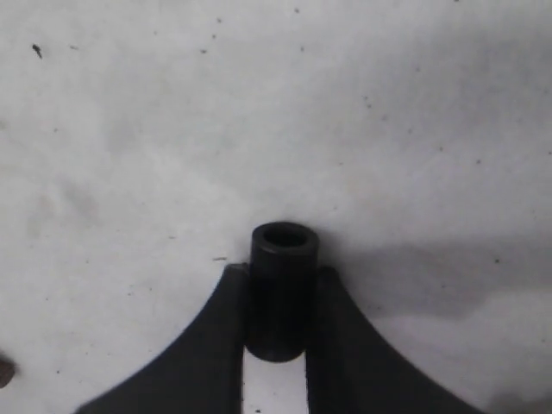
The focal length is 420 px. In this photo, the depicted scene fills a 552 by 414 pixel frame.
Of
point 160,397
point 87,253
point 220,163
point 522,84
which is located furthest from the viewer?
point 87,253

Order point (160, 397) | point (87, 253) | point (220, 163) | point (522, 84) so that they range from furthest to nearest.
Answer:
point (87, 253) → point (220, 163) → point (522, 84) → point (160, 397)

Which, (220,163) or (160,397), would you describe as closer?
(160,397)

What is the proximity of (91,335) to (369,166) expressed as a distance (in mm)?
111

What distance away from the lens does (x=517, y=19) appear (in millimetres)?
89

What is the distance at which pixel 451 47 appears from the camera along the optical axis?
3.67 inches

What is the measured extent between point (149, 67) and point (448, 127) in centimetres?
7.6

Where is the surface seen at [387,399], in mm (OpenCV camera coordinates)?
(16, 31, 64)

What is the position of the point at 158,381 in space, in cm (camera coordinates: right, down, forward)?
(-1.9, 3.0, 6.6)

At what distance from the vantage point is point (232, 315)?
91 mm

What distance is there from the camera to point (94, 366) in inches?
5.96

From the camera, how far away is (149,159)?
0.394 ft

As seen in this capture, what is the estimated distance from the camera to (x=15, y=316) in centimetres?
15.3

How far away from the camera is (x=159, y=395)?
0.206 ft

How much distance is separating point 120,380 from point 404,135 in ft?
0.42

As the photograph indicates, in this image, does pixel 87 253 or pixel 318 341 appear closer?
pixel 318 341

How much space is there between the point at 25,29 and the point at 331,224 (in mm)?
99

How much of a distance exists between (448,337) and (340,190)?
0.163ft

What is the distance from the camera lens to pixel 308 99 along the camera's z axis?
10.4 centimetres

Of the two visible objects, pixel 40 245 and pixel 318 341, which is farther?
pixel 40 245

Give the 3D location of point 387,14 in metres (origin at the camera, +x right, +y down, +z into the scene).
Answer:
(0.024, -0.039, 0.094)

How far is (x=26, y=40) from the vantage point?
118mm

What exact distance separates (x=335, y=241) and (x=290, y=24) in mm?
56
